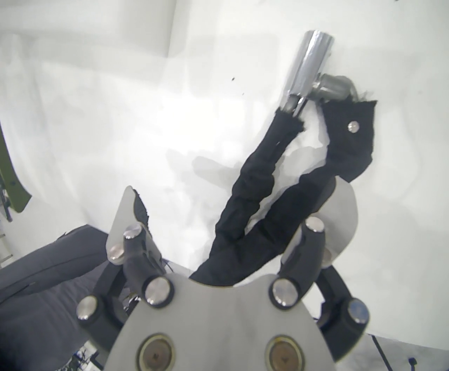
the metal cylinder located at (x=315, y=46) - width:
1.6 centimetres
